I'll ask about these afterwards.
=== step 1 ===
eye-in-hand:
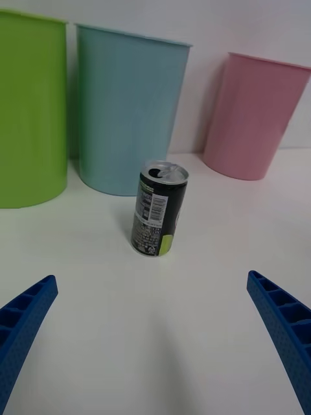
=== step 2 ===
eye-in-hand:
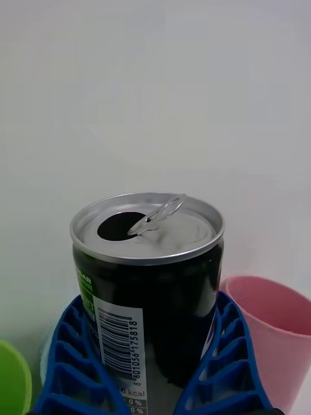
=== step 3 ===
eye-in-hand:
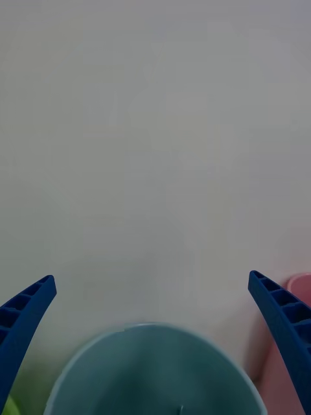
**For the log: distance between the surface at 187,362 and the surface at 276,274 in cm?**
18cm

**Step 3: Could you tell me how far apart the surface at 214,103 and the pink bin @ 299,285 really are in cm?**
29cm

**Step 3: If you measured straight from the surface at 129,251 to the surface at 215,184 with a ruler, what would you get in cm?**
11cm

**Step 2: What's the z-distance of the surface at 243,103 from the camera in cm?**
38cm

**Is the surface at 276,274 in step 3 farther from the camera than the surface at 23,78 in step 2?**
Yes

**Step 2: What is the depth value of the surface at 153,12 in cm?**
29cm

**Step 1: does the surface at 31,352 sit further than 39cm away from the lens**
No

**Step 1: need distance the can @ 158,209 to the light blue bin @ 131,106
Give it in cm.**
15cm

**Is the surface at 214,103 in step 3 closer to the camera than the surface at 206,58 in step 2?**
Yes

